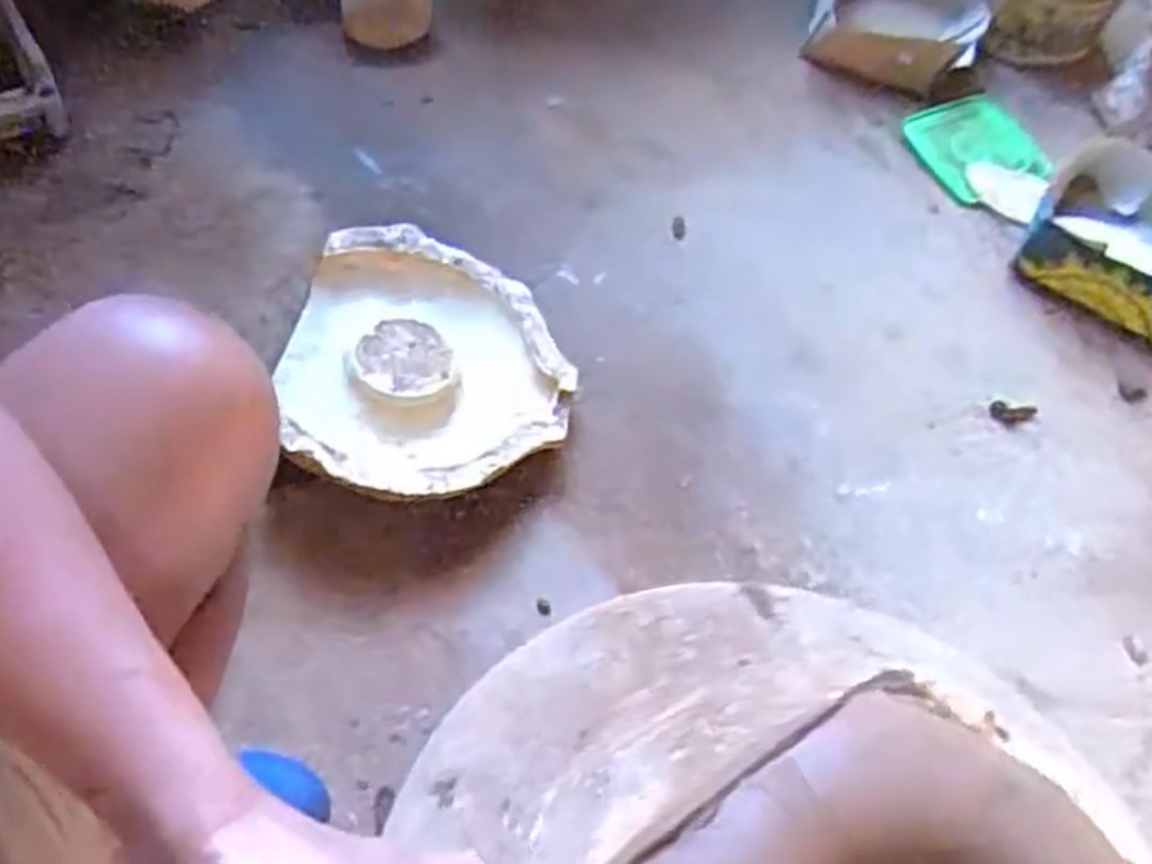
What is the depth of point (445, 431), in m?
0.87
